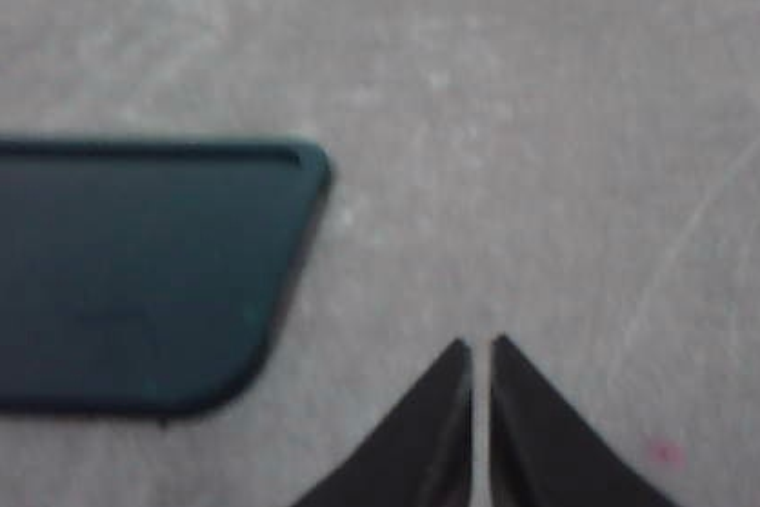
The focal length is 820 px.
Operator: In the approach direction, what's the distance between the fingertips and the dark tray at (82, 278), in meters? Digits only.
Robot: 0.178
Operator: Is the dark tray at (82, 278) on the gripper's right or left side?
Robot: left
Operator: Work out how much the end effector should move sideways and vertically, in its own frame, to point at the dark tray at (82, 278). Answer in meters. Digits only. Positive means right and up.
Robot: -0.153, -0.083
